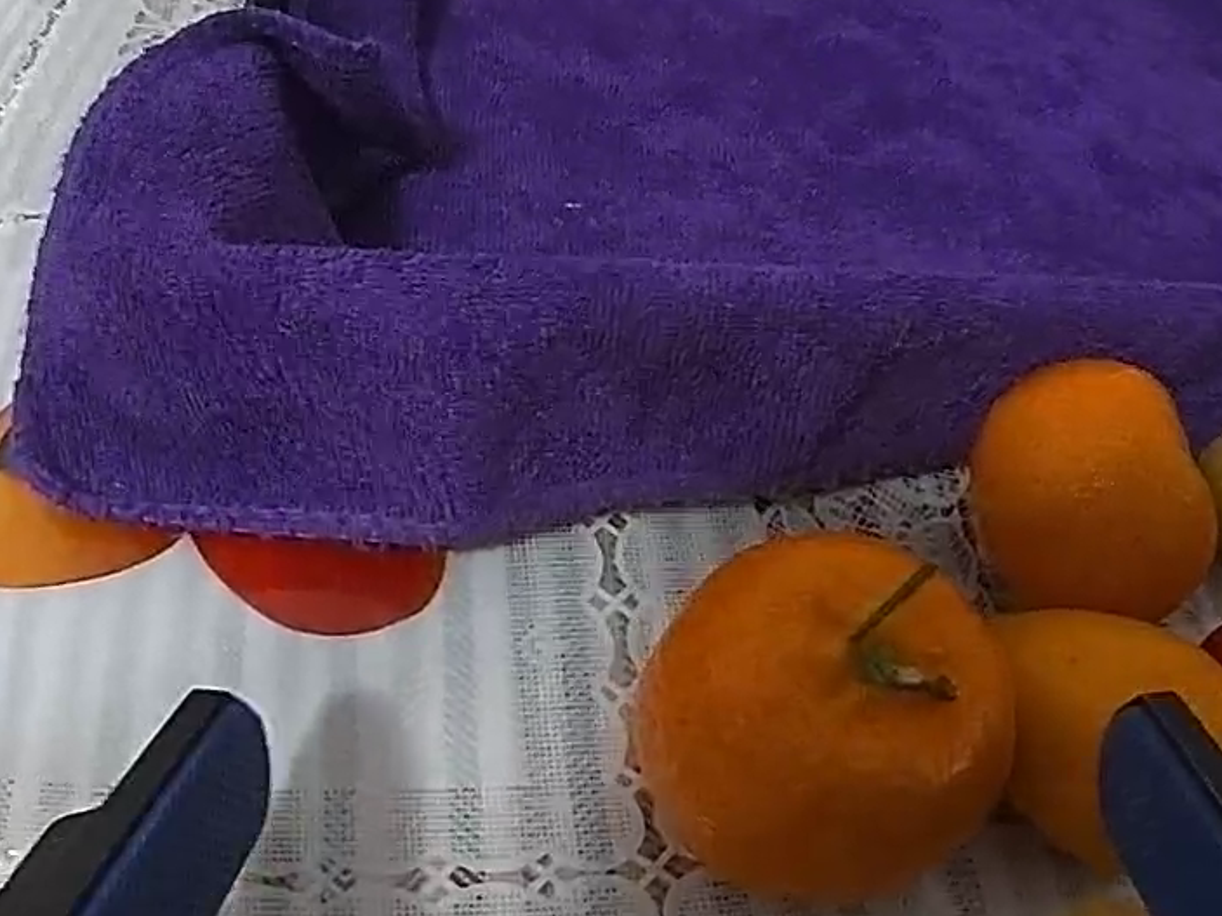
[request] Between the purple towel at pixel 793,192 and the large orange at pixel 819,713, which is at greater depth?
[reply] The purple towel
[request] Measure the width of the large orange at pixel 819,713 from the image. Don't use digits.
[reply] Forty-two millimetres
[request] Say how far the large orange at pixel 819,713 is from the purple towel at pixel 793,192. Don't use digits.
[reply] One hundred twenty-seven millimetres
